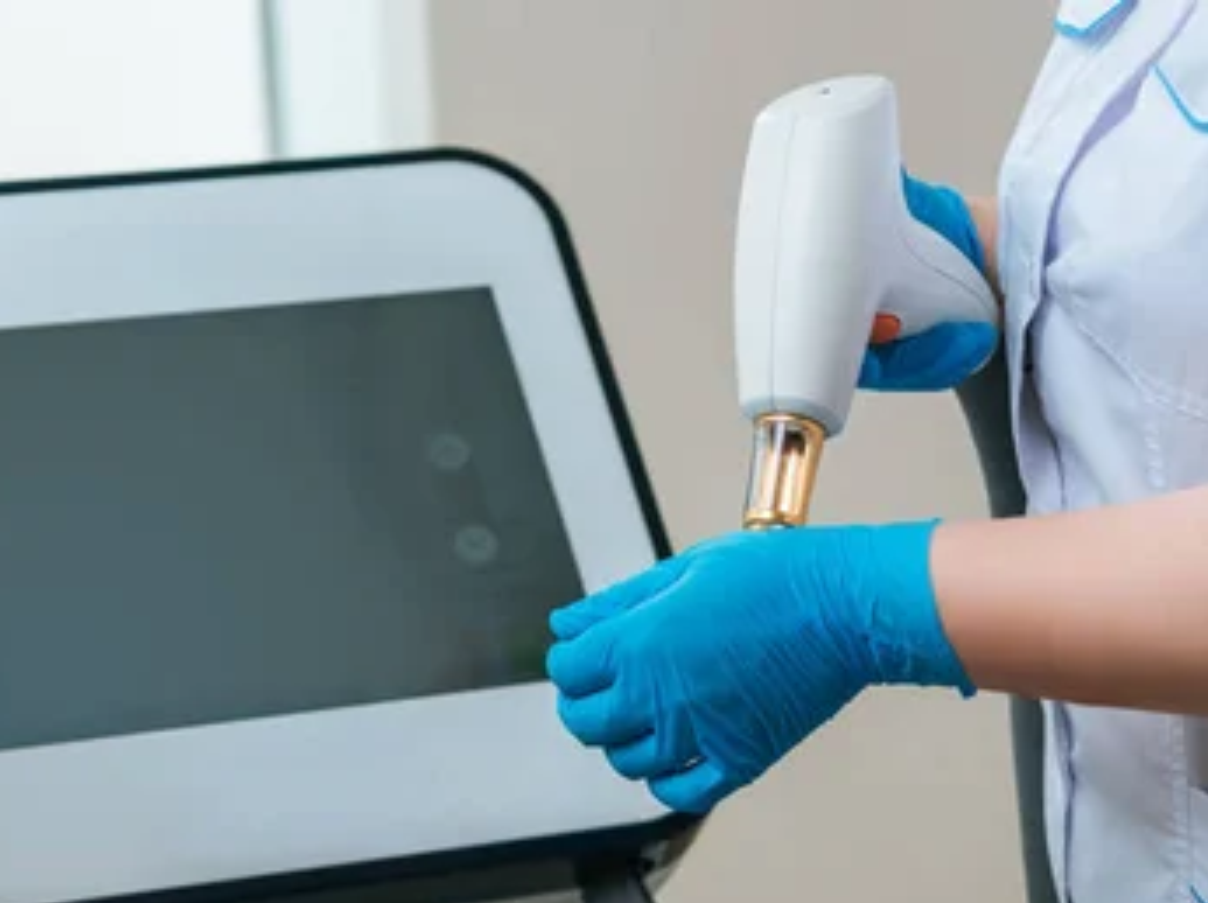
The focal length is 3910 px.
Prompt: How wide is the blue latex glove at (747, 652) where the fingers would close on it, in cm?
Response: 8.8 cm

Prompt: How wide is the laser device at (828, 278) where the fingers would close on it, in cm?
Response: 10.8 cm

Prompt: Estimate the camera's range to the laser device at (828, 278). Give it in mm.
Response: I'd say 1596 mm.

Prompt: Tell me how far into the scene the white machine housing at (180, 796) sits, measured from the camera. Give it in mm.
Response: Depth: 1635 mm.

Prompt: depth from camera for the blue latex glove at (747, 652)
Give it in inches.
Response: It's about 60.9 in away.

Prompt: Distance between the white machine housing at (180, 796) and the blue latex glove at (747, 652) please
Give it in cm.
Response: Roughly 25.2 cm.

